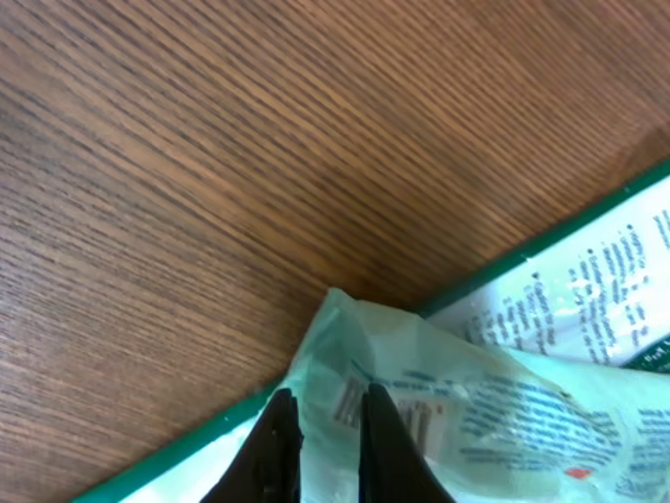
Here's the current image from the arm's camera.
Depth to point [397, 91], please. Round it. 12 cm
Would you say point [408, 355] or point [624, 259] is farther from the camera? point [624, 259]
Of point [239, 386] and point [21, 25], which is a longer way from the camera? point [239, 386]
